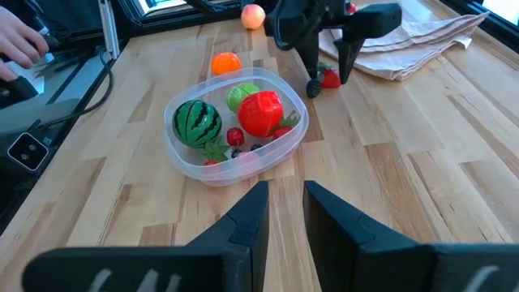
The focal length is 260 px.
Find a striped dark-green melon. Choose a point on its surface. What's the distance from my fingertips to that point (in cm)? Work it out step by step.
Where the fingertips would meet: at (290, 192), depth ≈ 10.9 cm
Striped dark-green melon: at (197, 120), depth ≈ 30.3 cm
Ahead = object depth - fingertip depth = 30.3 - 10.9 = 19.4 cm
Right of the fingertips ≈ -8.9 cm
Down from the fingertips ≈ -5.0 cm
Distance = sqrt(ahead^2 + right^2 + down^2) = sqrt(19.4^2 + (-8.9)^2 + (-5.0)^2) = 21.9 cm
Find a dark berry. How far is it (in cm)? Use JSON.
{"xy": [314, 83], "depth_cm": 38.4}
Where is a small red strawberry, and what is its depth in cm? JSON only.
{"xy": [235, 133], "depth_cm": 32.3}
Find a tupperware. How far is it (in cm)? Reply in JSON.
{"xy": [224, 173], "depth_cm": 27.4}
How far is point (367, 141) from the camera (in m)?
0.320
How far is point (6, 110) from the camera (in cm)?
49.0
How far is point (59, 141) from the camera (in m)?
0.404
